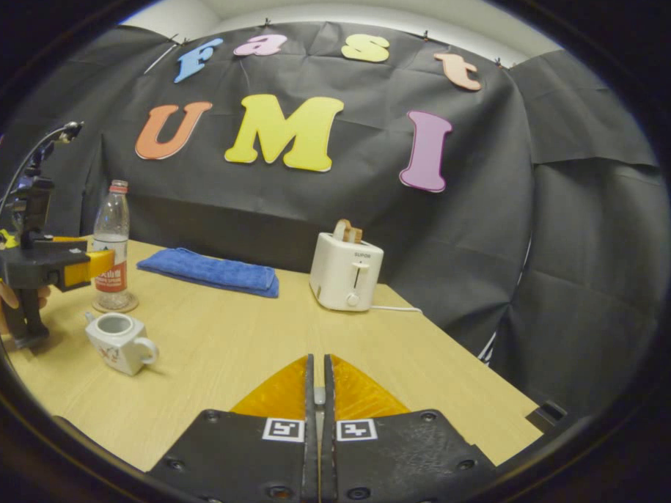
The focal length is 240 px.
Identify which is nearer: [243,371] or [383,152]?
[243,371]

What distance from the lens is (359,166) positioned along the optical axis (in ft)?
2.28

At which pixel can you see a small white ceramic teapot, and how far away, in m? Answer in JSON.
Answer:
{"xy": [120, 341], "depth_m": 0.143}

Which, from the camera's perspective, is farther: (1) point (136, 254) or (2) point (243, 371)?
(1) point (136, 254)

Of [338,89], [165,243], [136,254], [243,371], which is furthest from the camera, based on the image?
[165,243]

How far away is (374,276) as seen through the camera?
1.740 ft

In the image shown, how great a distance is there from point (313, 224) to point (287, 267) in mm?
185

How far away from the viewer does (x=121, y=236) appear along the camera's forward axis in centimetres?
24.2

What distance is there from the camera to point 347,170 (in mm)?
701

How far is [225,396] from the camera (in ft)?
0.62

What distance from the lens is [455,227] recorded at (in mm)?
707

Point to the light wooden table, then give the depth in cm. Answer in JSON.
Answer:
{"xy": [260, 343], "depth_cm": 32.6}

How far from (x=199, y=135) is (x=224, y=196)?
0.31 meters

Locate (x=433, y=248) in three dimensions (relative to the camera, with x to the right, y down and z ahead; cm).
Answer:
(31.3, -1.5, 73.4)

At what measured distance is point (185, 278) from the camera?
1.610ft

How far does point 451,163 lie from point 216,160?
29.94 inches

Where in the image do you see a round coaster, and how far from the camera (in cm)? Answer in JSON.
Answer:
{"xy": [114, 305], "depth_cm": 25.0}

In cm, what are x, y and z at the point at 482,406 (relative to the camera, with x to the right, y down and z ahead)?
(20.7, 22.6, 21.1)

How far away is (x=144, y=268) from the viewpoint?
1.537ft

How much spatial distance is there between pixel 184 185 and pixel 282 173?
1.170ft
